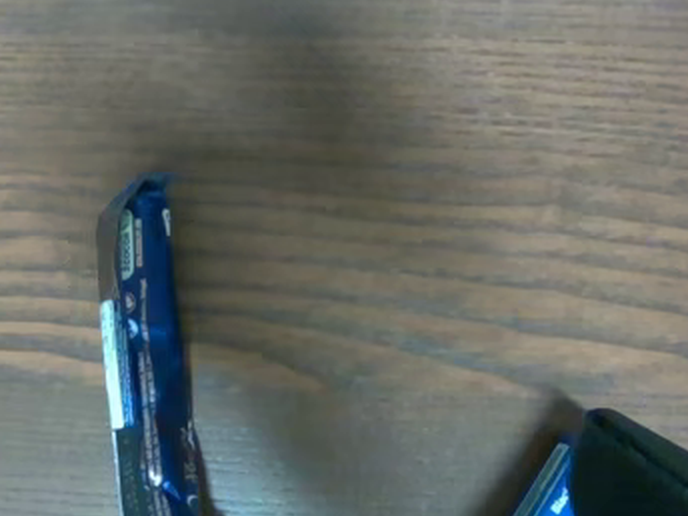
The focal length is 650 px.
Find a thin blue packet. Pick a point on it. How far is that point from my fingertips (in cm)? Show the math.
Where the fingertips would meet: at (259, 443), depth ≈ 9.5 cm
Thin blue packet: at (145, 355), depth ≈ 21.3 cm
Forward = object depth − fingertip depth = 21.3 − 9.5 = 11.8 cm
Right of the fingertips ≈ -3.9 cm
Down from the fingertips ≈ 1.3 cm
Distance = √(forward² + right² + down²) = √(11.8² + (-3.9)² + 1.3²) = 12.5 cm
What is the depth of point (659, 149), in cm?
25.5
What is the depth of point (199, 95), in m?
0.266
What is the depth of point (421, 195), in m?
0.253
